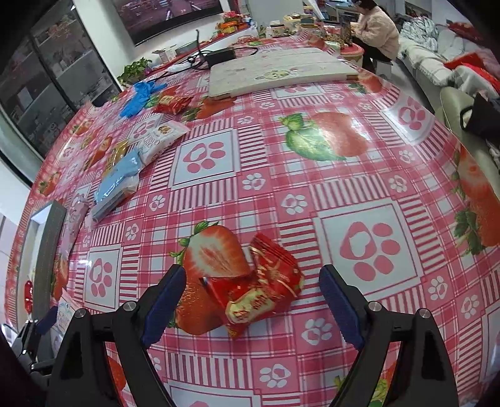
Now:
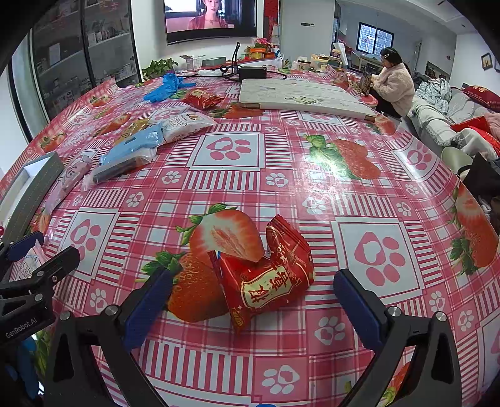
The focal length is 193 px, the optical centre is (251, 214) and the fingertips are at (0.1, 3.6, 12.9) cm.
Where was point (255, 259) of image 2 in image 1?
[240, 273]
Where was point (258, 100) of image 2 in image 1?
[228, 88]
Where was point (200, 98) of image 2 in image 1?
[169, 104]
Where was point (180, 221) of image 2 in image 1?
[172, 246]
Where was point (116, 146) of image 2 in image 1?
[104, 179]
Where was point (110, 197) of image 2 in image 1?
[112, 233]
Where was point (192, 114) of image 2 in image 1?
[164, 126]
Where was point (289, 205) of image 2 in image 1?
[268, 208]
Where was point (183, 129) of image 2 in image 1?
[158, 147]
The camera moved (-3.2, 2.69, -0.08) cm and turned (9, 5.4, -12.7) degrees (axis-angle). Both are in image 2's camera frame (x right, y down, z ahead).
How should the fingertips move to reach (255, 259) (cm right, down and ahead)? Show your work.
In image 1: (240, 273)
Lens distortion: small
With the camera's turn undone = (240, 273) rotated by (-9, -5.4, 12.7) degrees = (203, 303)
Shift in x = 203 − 255 = -52 px
Pixels from centre = 203 − 251 = -48 px
Depth = (focal length × move right − pixels from centre × move ahead) ÷ shift = (193 × (-3.2) − (-48) × (-0.08)) ÷ (-52) = (-617.6 − 3.84) ÷ (-52) = -621.44 ÷ (-52) = 12.0 cm
Right of the camera = (x − centre x) × depth ÷ focal length = (255 − 251) × 12.0 ÷ 193 = 0.2 cm
Down from the camera = (y − centre y) × depth ÷ focal length = (259 − 214) × 12.0 ÷ 193 = 2.8 cm
From the fingertips = (right, down, depth) − fingertips = (0.2, 2.8, 12.0) − (0.1, 3.6, 12.9) = (0.1, -0.8, -0.9) cm
If I closed now, would that point be between the fingertips? yes
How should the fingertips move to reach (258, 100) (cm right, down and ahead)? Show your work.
In image 1: (228, 88)
Lens distortion: noticeable, but triangulation still works here
With the camera's turn undone = (228, 88) rotated by (-9, -5.4, 12.7) degrees = (235, 123)
Shift in x = 235 − 258 = -23 px
Pixels from centre = 235 − 251 = -16 px
Depth = (focal length × move right − pixels from centre × move ahead) ÷ shift = (193 × (-3.2) − (-16) × (-0.08)) ÷ (-23) = (-617.6 − 1.28) ÷ (-23) = -618.88 ÷ (-23) = 26.9 cm
Right of the camera ≈ 1.1 cm
Down from the camera ≈ -18.2 cm
From the fingertips = (right, down, depth) − fingertips = (1.1, -18.2, 26.9) − (0.1, 3.6, 12.9) = (1.0, -21.8, 14.0) cm
If I closed now, would that point be between the fingertips? no
